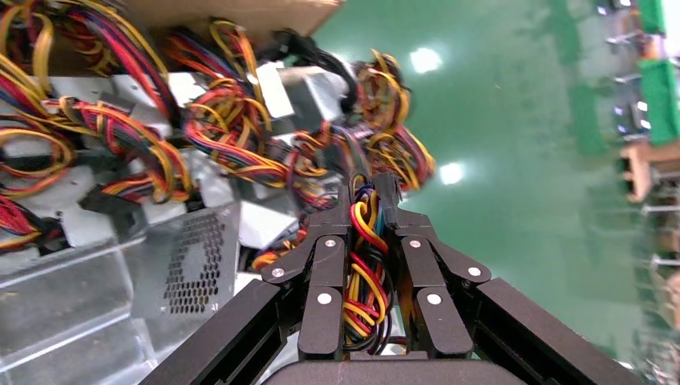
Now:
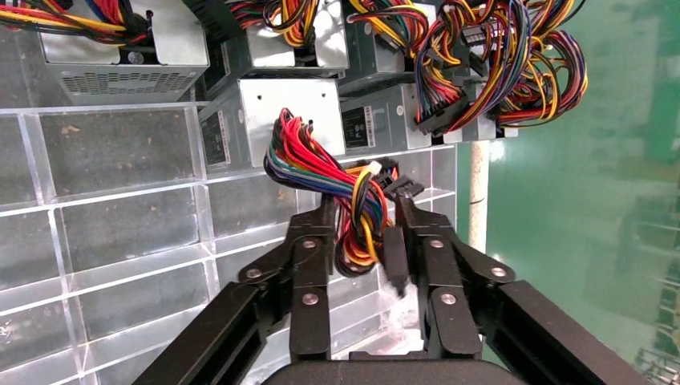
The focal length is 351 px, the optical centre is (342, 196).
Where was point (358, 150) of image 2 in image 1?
hidden
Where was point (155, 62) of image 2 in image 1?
[68, 246]
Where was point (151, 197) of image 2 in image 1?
[93, 333]
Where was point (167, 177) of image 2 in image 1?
[106, 310]
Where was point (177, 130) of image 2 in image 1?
[109, 267]
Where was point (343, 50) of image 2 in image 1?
[227, 188]
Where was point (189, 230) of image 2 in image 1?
[134, 351]
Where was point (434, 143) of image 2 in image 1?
hidden
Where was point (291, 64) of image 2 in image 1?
[184, 212]
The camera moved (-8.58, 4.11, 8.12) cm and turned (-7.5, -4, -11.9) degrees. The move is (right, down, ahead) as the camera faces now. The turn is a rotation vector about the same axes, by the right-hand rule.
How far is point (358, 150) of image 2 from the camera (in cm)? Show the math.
Same point in image 1: hidden, so can't triangulate
Depth by eye ≈ 39.1 cm
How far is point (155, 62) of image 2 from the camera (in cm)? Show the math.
Same point in image 1: (68, 246)
Lens distortion: small
Without the rotation = (68, 246) rotated by (7.5, 4, 11.9) degrees = (106, 147)
Disparity in y = 147 - 62 = 85 px
Pixels from centre = 147 - 196 = -49 px
Depth = (focal length · move down - pixels from centre · move ahead) / disparity = (351 · 4.11 - (-49) · 8.12) / 85 = (1442.61 - (-397.88)) / 85 = 1840.49 / 85 = 21.7 cm
